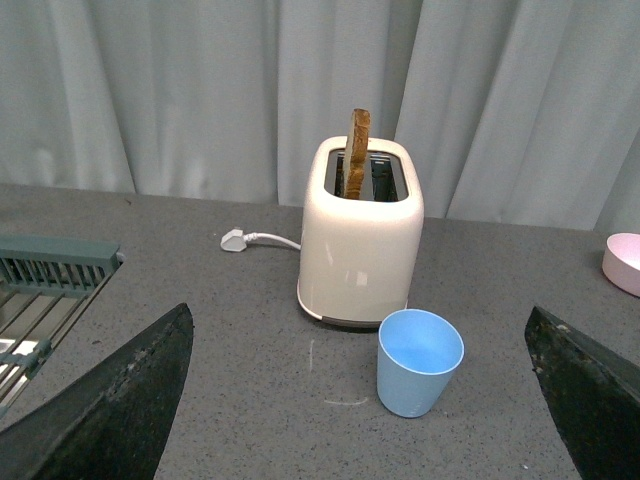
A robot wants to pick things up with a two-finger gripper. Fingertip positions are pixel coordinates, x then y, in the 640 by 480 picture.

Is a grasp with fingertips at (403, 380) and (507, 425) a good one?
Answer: No

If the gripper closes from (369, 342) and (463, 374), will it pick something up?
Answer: Yes

